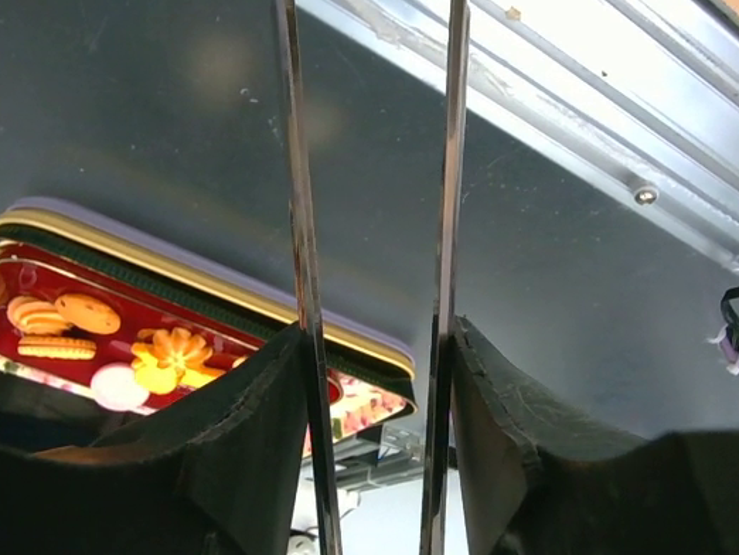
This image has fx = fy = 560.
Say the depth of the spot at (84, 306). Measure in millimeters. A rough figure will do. 379 millimeters
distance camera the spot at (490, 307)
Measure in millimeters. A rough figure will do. 377 millimeters
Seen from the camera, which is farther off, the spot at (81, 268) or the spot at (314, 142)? The spot at (81, 268)
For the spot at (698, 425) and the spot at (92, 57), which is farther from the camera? The spot at (698, 425)
